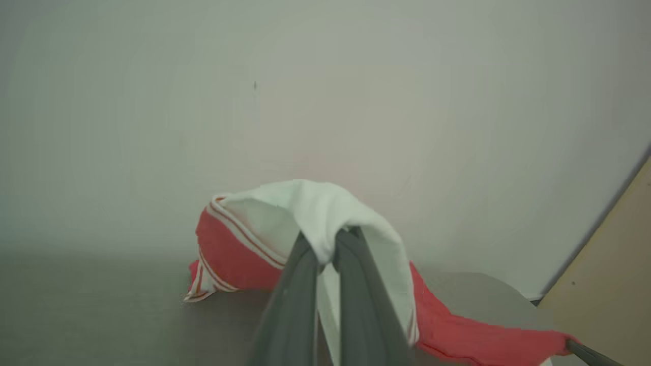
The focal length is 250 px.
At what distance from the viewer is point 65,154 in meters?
0.34

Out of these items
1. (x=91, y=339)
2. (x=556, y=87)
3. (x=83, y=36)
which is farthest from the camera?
(x=556, y=87)

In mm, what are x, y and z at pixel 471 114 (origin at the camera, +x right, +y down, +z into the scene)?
(325, -179, 544)

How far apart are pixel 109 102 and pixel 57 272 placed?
0.23 meters

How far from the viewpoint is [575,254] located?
1.06 meters

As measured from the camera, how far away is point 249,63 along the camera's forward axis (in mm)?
374

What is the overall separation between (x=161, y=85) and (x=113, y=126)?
92 mm

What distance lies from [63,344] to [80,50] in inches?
13.67

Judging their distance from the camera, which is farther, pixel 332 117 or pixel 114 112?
pixel 332 117

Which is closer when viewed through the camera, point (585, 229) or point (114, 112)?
point (114, 112)

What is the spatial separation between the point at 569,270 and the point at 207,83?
4.862 feet

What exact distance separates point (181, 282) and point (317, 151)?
30.1 cm

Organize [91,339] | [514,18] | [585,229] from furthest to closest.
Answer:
[585,229] > [514,18] > [91,339]

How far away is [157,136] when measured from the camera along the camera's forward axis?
14.57 inches

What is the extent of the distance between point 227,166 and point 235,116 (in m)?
0.09

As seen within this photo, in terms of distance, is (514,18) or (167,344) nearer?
(167,344)

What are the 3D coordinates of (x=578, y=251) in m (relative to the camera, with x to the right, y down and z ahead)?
(1.139, 0.259, 1.059)

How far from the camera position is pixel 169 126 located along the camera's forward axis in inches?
14.60

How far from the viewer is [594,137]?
0.73m

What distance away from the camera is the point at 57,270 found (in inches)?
10.77

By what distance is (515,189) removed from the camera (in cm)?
71.0

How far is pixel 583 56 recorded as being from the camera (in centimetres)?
56.9

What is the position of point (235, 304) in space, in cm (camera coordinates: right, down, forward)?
(-11.2, 13.8, 30.6)
